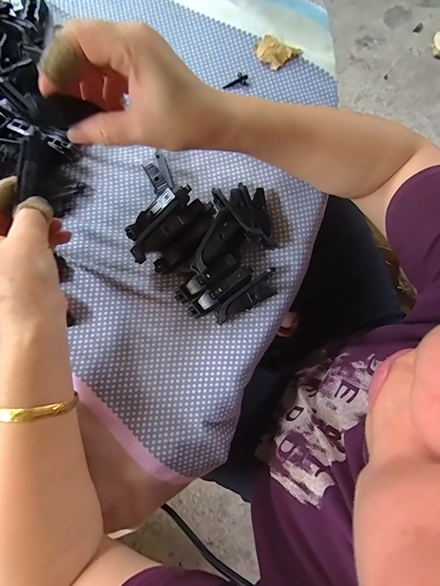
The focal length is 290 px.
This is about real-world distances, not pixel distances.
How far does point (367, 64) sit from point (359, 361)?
5.348 ft

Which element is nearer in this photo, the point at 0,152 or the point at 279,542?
the point at 279,542

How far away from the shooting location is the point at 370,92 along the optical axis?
1.297 metres

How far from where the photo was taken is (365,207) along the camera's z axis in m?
0.320

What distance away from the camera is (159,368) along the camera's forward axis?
10.70 inches

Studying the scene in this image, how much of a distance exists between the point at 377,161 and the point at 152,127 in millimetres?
197

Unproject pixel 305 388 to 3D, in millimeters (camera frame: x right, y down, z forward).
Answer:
(103, 115, 351)

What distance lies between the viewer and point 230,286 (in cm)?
26.7

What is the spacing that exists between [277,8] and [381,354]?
0.415 meters

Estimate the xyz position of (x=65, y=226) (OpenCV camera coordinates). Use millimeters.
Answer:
(-155, -66, 290)

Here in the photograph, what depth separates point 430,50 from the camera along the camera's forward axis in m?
1.340

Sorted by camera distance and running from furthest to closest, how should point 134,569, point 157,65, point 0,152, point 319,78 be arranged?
point 319,78, point 0,152, point 134,569, point 157,65

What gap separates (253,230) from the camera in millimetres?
271

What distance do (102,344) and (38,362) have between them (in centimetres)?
7.9

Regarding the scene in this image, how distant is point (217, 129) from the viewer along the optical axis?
211mm

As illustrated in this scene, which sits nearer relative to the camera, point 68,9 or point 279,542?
point 279,542

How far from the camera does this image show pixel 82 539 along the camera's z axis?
21.4 cm

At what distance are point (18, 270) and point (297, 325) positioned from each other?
2.328ft

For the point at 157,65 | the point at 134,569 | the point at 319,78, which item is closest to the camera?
the point at 157,65

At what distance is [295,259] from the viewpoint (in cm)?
29.6

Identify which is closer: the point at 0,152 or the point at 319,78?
the point at 0,152

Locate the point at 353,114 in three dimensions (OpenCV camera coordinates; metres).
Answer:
(0.118, -0.158, 0.256)

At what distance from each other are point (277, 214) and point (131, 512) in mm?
317
